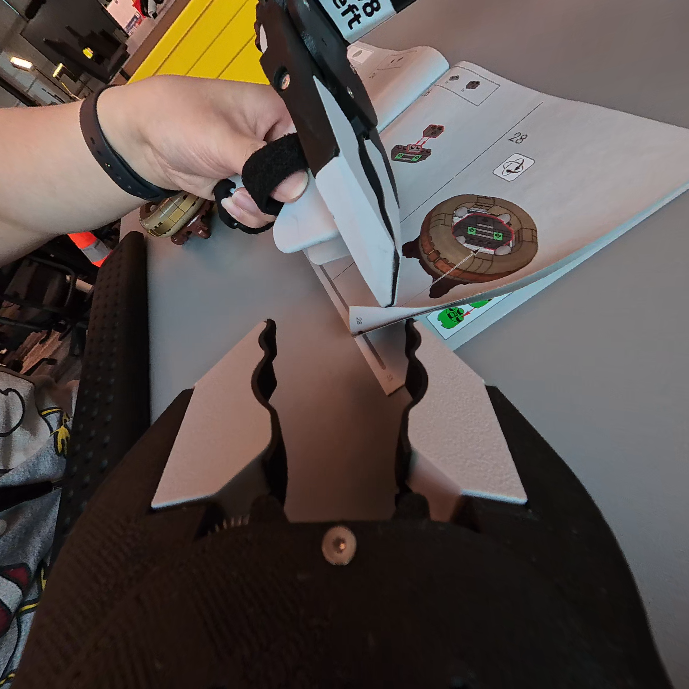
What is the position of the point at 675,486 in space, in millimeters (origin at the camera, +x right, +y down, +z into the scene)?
(105, 45, 91)

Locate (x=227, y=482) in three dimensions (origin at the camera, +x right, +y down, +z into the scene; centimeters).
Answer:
(-2.6, 3.1, 6.4)

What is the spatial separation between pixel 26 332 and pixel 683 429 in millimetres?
2863

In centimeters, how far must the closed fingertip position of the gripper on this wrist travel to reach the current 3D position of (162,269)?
33.5

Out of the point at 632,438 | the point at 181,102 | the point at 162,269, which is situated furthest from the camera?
the point at 162,269

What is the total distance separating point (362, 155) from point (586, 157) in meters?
0.112

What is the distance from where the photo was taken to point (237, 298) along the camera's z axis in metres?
0.262

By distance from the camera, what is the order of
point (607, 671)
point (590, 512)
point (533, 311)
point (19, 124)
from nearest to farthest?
point (607, 671) < point (590, 512) < point (533, 311) < point (19, 124)

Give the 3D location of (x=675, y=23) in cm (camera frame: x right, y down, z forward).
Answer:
(16.9, -16.3, 14.7)

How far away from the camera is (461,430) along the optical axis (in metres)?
0.076

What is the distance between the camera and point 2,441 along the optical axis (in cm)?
26.3

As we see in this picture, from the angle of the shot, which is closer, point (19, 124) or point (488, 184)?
point (488, 184)

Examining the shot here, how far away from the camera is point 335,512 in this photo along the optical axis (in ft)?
0.472

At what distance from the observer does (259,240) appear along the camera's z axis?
0.916 feet

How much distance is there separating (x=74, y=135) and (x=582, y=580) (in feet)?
1.068

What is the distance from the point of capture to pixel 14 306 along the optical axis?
1.860 m

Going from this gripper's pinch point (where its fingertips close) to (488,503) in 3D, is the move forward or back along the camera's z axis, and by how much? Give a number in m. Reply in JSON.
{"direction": "back", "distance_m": 0.093}

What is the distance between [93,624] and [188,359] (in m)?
0.245

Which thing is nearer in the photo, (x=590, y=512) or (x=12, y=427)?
(x=590, y=512)

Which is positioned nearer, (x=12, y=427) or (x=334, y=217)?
(x=334, y=217)

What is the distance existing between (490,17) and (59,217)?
379 millimetres

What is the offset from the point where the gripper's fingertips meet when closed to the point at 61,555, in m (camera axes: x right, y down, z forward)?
(-0.050, 0.052, -0.100)

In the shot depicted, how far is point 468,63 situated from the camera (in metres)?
0.218

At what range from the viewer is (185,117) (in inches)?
6.52

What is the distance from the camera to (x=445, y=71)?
227mm

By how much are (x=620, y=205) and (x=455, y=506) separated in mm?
154

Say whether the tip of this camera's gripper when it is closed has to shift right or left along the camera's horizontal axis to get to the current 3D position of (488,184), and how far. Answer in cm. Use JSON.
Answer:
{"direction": "right", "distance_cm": 8.6}
